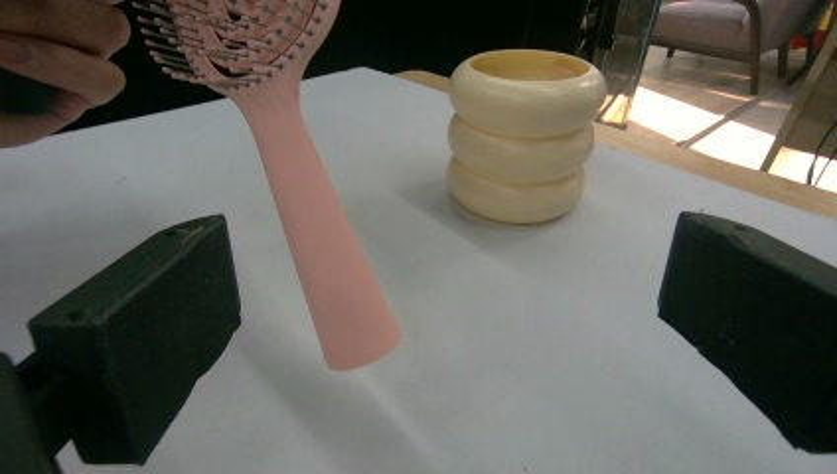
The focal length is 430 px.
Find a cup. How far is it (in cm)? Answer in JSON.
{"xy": [526, 135], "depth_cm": 26.2}
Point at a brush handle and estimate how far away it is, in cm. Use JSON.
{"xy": [322, 257], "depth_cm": 16.1}
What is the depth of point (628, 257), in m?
0.277
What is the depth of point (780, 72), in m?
3.114
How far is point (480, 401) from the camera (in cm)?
19.4
